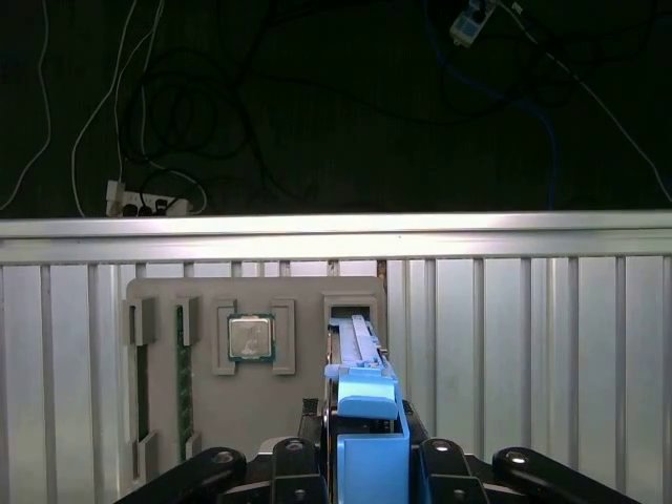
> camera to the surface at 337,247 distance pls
Estimated at 34.4 centimeters.
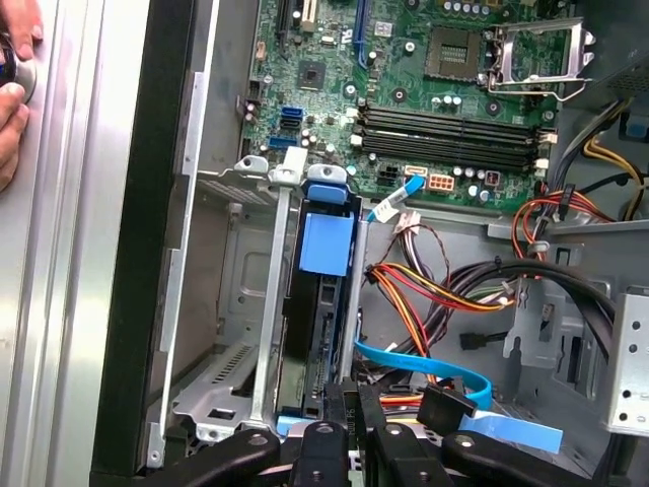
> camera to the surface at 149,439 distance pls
Estimated at 17.4 centimeters.
